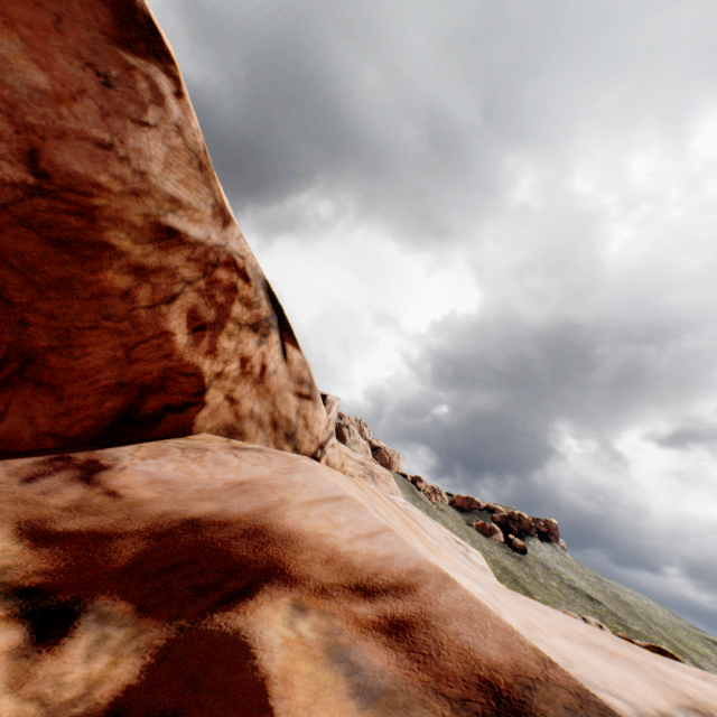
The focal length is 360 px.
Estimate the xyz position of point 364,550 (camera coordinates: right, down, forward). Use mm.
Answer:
(51, 1606, 2996)

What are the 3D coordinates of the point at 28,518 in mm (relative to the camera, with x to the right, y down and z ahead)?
(-3061, 1481, 3326)

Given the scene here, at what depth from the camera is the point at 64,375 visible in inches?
207

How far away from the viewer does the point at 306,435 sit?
863 cm

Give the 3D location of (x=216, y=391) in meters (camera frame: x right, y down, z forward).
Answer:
(-2.60, 0.61, 6.59)

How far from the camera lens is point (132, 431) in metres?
5.74

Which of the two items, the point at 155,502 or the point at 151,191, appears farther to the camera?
the point at 151,191

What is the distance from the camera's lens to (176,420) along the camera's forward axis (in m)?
6.04

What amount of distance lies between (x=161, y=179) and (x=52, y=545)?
18.2 ft

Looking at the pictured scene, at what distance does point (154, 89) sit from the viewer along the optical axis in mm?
6316

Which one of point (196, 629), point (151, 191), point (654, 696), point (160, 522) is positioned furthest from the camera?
point (151, 191)

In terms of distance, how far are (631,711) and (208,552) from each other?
9.70 feet

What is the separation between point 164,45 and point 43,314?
5530mm

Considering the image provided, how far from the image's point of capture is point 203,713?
5.18ft

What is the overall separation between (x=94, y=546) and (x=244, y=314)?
5.03 metres

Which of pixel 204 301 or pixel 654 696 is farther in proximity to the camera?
pixel 204 301

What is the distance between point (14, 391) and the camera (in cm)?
493

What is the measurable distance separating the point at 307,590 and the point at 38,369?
16.9 feet

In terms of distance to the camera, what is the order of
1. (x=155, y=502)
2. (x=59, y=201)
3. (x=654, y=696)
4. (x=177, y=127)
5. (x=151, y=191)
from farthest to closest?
(x=177, y=127) > (x=151, y=191) > (x=59, y=201) > (x=155, y=502) > (x=654, y=696)

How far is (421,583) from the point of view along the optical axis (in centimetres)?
262

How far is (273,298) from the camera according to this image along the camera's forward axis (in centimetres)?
801

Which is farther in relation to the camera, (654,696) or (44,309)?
(44,309)

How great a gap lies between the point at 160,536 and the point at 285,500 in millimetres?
1197
